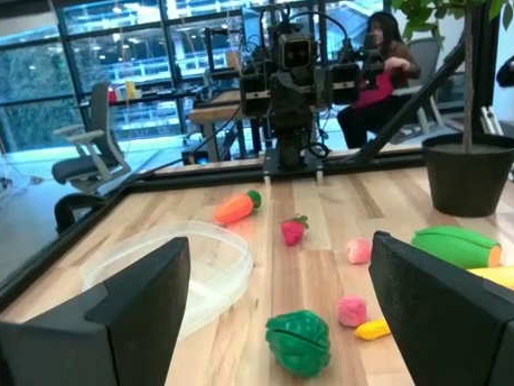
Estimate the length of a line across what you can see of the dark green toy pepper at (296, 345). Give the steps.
Physical span ≈ 4.7 cm
Edges: (272, 351), (329, 338)
Span in the image = sqrt((329 - 272)^2 + (351 - 338)^2) = 58 px
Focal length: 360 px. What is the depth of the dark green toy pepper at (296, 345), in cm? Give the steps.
Distance = focal length * physical span / span in the image = 360 * 4.7 / 58 = 29.2 cm
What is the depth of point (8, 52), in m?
4.479
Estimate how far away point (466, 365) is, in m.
0.066
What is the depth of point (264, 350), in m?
0.323
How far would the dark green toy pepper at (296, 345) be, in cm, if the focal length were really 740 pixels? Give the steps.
Distance = focal length * physical span / span in the image = 740 * 4.7 / 58 = 60.0 cm
